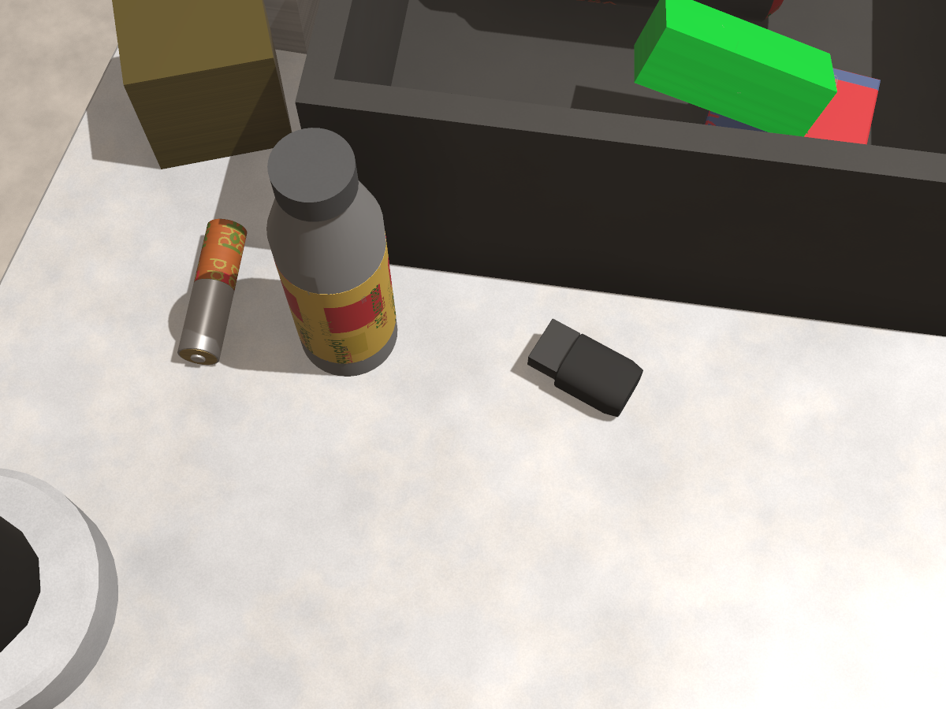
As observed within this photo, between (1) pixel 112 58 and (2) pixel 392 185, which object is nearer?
(2) pixel 392 185

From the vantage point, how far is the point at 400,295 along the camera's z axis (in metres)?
0.527

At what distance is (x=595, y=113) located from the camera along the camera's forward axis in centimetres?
42.4

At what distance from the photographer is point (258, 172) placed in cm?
55.3

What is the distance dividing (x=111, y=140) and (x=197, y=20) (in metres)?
0.088

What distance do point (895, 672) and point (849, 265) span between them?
166 mm

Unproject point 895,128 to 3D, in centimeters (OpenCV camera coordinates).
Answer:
(20.6, -11.0, 56.1)

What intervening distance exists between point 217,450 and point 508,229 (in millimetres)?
157

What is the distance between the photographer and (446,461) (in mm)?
496

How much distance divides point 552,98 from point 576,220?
11.7 centimetres

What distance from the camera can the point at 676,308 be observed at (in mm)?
526

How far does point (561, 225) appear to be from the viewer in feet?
1.572

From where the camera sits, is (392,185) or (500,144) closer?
(500,144)

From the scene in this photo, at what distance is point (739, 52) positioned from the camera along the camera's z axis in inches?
19.10

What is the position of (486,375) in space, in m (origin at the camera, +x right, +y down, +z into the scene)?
(0.006, 0.009, 0.512)

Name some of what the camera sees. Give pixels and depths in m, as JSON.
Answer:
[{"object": "battery", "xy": [212, 292], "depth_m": 0.507}]

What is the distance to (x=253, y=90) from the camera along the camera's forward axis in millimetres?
515
